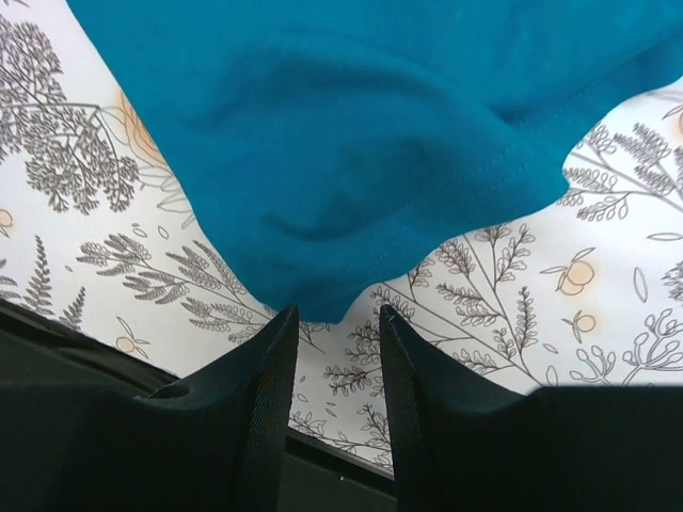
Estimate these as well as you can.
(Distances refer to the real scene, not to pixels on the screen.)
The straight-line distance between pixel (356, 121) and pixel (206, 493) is 11.7 cm.
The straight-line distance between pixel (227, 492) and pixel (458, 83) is 12.5 cm.
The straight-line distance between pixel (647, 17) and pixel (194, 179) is 15.1 cm.
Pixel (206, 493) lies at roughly 5.8 cm from the camera.
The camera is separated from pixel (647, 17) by 11.6 cm.
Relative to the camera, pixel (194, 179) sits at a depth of 15.7 cm.
